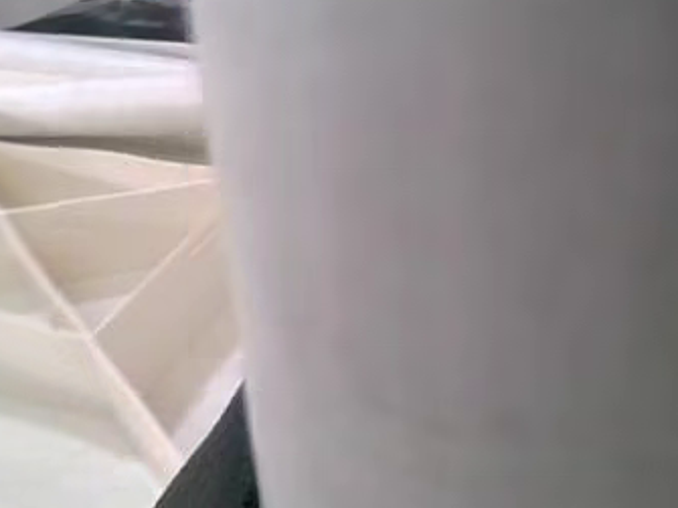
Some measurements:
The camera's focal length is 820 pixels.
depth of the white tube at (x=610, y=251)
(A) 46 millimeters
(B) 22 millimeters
A
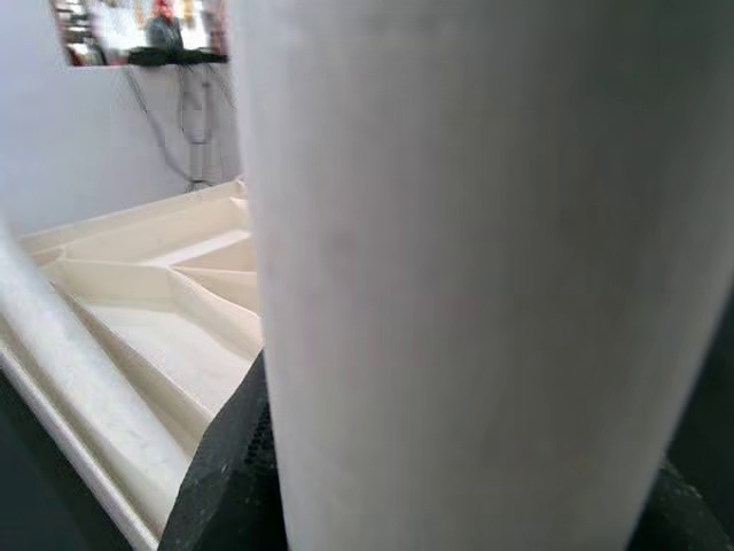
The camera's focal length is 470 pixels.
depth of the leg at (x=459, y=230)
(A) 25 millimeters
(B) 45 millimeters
B
